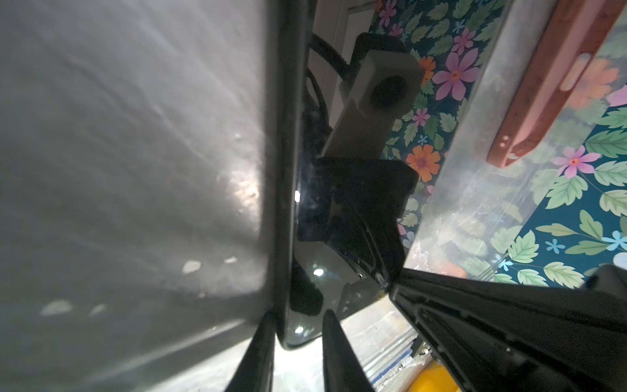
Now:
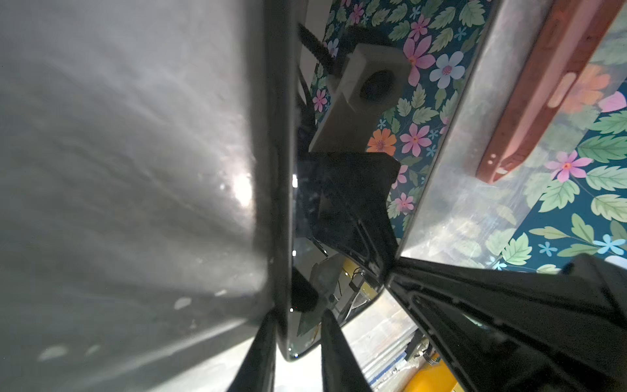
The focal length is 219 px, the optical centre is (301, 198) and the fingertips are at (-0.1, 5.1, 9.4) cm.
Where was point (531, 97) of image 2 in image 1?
[545, 75]
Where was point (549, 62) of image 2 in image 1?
[566, 37]
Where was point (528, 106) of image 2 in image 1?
[542, 86]
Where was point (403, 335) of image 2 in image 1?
[409, 330]
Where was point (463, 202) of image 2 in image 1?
[468, 196]
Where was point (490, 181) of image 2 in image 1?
[502, 166]
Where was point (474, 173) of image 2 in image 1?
[485, 157]
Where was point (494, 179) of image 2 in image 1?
[505, 163]
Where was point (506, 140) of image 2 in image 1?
[519, 121]
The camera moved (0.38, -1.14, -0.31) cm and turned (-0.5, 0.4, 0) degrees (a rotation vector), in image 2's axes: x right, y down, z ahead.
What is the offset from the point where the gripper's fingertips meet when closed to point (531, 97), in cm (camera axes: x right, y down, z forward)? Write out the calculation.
Match in image 1: (545, 75)
Lens distortion: small
Corrected for the turn = (545, 75) rotated by (0.5, -0.4, 0) degrees = (543, 73)
Parallax in y = 73 - 97 = -24 px
Pixels from centre = 73 - 198 = -125 px
Depth = (focal length * move down - pixels from centre * move ahead) / parallax = (219 * (-1.14) - (-125) * (-0.31)) / (-24) = (-249.66 - 38.75) / (-24) = -288.41 / (-24) = 12.0 cm
Right of the camera: about 12.7 cm
Down from the camera: about -5.2 cm
From the fingertips = (right, down, depth) - fingertips = (12.7, -5.2, 12.0) - (-0.1, 5.1, 9.4) = (12.8, -10.3, 2.6) cm
Between the fingers? no
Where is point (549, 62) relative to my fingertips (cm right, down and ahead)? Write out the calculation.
Match in image 1: (566, 37)
Lens distortion: small
Corrected for the turn = (566, 37) rotated by (0.5, -0.4, 0) degrees = (564, 35)
Parallax in y = 35 - 62 = -27 px
Pixels from centre = 35 - 198 = -163 px
Depth = (focal length * move down - pixels from centre * move ahead) / parallax = (219 * (-1.14) - (-163) * (-0.31)) / (-27) = (-249.66 - 50.53) / (-27) = -300.19 / (-27) = 11.1 cm
Right of the camera: about 12.7 cm
Down from the camera: about -6.5 cm
From the fingertips = (right, down, depth) - fingertips = (12.7, -6.5, 11.1) - (-0.1, 5.1, 9.4) = (12.8, -11.6, 1.7) cm
Between the fingers? no
